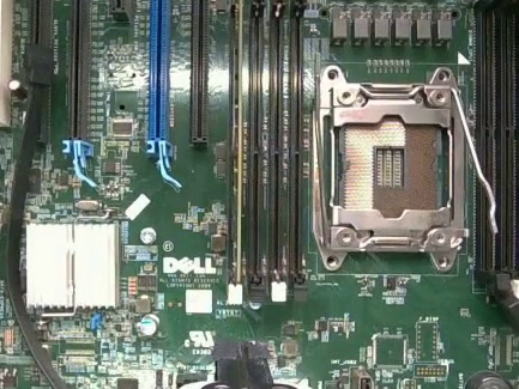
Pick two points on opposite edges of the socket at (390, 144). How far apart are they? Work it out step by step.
Physical size ≈ 8.4 cm
Endpoints: (389, 252), (391, 84)
Size in pixels = √((391 - 389)² + (252 - 84)²) = 168 px
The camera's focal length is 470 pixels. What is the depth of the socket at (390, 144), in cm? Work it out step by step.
Depth = focal length · physical size / size in pixels = 470 · 8.4 / 168 = 23.5 cm
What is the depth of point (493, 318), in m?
0.237
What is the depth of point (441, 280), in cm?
23.7
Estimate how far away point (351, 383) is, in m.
0.237
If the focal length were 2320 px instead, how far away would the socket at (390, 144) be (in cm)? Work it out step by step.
Depth = focal length · physical size / size in pixels = 2320 · 8.4 / 168 = 116.0 cm
